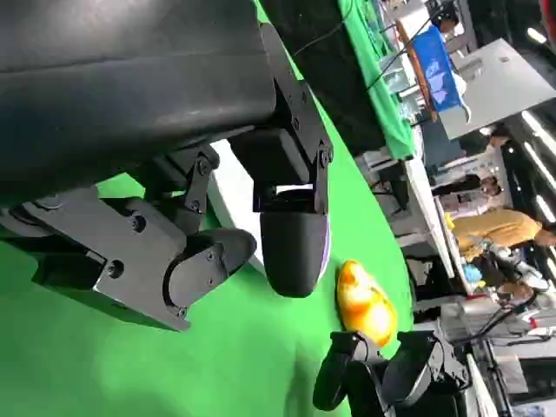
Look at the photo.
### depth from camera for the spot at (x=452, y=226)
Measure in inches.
103.2 in.

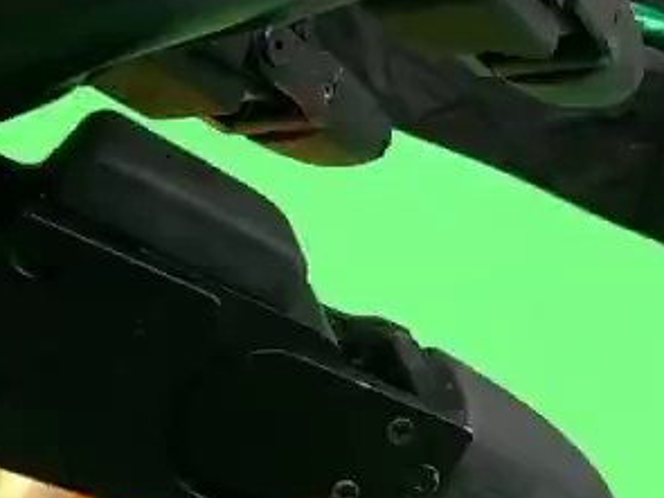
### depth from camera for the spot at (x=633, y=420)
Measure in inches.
13.3 in.

